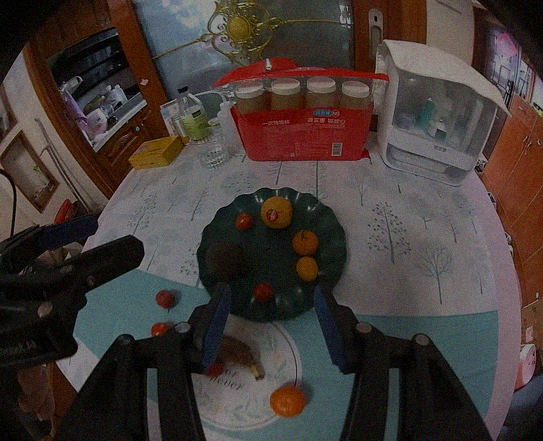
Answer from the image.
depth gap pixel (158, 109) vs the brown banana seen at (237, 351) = 32 cm
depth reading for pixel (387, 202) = 37 cm
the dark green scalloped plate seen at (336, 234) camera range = 32 cm
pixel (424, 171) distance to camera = 39 cm
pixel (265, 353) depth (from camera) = 26 cm
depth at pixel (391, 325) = 25 cm
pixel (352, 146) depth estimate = 41 cm
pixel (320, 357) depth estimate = 25 cm
